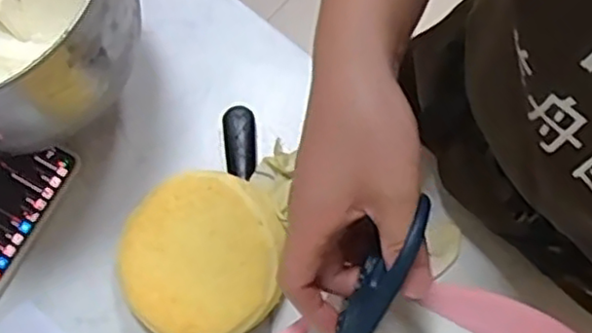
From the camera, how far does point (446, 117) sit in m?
0.542

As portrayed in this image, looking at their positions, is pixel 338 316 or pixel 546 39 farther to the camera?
pixel 338 316

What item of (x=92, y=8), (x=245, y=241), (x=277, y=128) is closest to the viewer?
(x=92, y=8)

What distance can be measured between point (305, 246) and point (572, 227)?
15.5cm

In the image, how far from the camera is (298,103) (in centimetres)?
62.4

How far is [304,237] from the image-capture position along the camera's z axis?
372mm

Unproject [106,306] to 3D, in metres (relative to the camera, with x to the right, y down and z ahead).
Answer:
(-0.168, 0.124, 0.592)

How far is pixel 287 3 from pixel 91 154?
1.085 metres

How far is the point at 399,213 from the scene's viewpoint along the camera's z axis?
354 mm

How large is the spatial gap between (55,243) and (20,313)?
0.066 meters

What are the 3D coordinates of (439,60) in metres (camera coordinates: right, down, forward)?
(0.117, -0.086, 0.557)

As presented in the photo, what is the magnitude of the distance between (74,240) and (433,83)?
1.122 feet

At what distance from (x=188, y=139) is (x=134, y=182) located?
64 mm

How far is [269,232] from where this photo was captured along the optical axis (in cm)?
54.3

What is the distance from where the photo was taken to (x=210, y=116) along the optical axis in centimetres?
63.8

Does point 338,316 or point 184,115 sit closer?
point 338,316

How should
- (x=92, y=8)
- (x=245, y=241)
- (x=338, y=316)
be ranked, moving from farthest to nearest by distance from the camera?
(x=245, y=241) → (x=92, y=8) → (x=338, y=316)

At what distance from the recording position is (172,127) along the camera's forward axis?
25.04 inches

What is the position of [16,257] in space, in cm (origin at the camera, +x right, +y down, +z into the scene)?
(-24.8, 8.1, 58.6)

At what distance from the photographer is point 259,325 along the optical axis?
564 mm

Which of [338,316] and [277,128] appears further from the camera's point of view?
[277,128]

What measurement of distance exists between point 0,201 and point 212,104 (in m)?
0.212

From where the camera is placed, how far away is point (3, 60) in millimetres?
535
